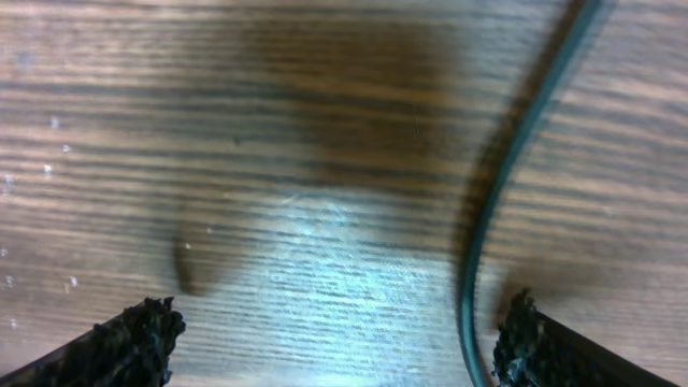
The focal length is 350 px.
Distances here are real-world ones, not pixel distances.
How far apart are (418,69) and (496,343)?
0.274 ft

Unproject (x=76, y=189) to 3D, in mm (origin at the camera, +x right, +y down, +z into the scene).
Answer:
(-74, -1, 96)

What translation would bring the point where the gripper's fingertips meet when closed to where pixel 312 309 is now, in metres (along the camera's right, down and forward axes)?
(-0.008, 0.001, 0.011)

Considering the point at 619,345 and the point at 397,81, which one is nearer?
the point at 397,81

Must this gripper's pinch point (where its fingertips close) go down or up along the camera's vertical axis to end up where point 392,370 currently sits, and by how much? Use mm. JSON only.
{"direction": "down", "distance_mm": 23}

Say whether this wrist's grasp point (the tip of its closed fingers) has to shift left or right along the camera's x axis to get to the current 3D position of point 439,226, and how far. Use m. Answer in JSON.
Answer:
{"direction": "right", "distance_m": 0.026}

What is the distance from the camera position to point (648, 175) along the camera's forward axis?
0.270 ft

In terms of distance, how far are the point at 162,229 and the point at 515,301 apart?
0.324 ft

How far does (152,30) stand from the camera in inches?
3.09

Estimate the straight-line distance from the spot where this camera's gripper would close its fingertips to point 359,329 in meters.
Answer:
0.016

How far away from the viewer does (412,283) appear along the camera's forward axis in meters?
0.099

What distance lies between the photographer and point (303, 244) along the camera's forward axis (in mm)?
97

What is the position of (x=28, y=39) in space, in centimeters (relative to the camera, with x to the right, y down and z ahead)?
(-7.3, -3.6, 8.1)

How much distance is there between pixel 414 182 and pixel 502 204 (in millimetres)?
23

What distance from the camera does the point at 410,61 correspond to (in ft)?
0.253

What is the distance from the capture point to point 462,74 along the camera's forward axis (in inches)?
3.03

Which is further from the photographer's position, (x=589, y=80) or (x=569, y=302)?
(x=569, y=302)

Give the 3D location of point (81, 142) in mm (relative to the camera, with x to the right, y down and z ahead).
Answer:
(-68, -13, 91)

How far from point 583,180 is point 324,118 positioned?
6.5cm

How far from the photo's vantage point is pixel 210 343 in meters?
0.115

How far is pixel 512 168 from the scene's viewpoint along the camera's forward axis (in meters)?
0.084

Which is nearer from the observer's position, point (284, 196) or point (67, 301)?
point (284, 196)

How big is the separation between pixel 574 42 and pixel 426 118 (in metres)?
0.034

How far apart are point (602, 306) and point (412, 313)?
5.3 centimetres

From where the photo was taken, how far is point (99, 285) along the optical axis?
10.9cm
